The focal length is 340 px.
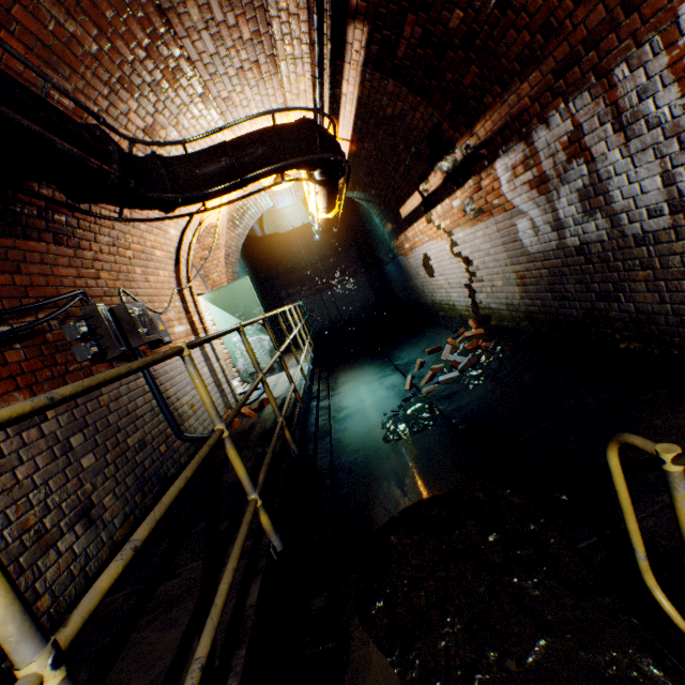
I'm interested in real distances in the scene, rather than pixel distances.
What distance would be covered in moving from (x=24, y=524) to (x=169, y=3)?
3.87 m

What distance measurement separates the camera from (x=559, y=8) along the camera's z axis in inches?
90.7

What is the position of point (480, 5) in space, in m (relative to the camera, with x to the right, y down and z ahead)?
(1.08, -2.64, 2.69)

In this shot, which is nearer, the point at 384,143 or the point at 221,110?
the point at 221,110

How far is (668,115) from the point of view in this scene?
206 centimetres

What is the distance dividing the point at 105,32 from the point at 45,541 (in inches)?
147

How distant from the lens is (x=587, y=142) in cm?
264

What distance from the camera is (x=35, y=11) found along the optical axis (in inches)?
88.4

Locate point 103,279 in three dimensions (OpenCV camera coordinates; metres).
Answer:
(-2.53, -0.66, 3.62)

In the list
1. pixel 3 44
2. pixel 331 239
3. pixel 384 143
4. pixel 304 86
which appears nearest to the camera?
pixel 3 44

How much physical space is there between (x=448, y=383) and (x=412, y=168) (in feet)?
11.7

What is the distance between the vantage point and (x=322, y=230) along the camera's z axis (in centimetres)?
834

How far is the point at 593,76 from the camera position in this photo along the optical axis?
237 cm

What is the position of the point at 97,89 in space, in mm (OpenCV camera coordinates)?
(-2113, -2187, 2959)

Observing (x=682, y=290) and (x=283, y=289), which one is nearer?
(x=682, y=290)

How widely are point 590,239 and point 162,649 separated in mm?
4048

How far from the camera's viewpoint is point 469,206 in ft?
15.3

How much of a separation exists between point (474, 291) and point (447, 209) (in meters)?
1.40

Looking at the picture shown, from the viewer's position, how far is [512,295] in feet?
15.3

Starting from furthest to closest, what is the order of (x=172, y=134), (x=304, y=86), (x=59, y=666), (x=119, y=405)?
1. (x=304, y=86)
2. (x=172, y=134)
3. (x=119, y=405)
4. (x=59, y=666)

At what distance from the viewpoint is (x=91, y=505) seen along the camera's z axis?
259 cm

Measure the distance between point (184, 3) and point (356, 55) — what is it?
6.08 ft

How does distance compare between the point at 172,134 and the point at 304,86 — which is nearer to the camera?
the point at 172,134
